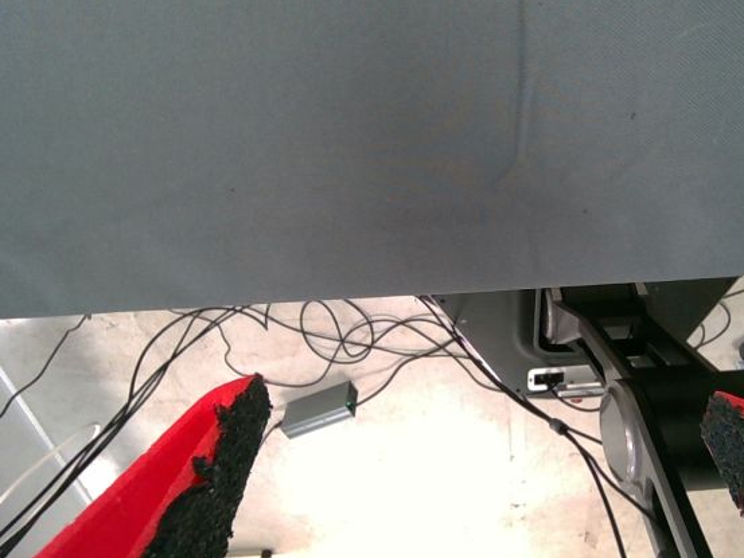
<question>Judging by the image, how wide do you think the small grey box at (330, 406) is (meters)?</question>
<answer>~0.092 m</answer>
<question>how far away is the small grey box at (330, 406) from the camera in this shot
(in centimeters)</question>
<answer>~140.1 cm</answer>
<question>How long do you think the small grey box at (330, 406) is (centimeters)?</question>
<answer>~21.9 cm</answer>
